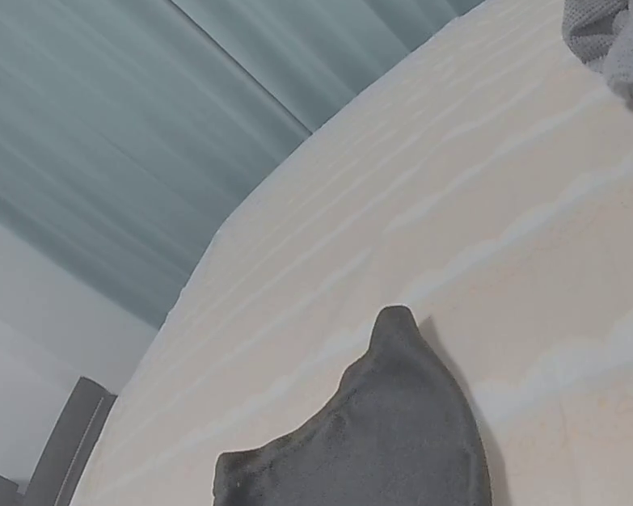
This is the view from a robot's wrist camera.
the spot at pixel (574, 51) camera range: 220 mm.
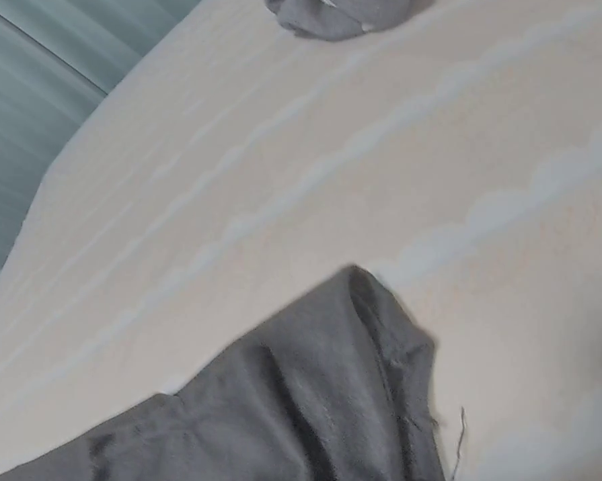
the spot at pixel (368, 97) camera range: 205 mm.
